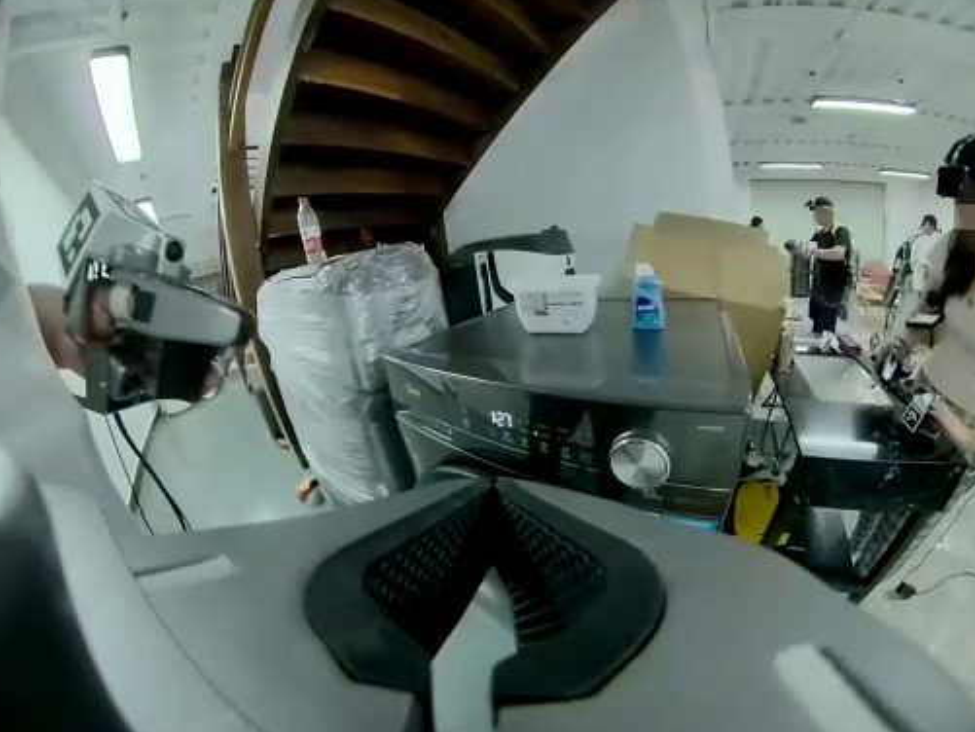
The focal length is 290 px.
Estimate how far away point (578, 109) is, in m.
1.398
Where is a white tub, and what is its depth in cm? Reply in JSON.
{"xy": [557, 300], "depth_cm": 51.3}
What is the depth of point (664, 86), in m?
1.137
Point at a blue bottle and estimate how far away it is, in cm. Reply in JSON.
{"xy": [649, 298], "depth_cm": 46.8}
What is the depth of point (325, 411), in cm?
85.6
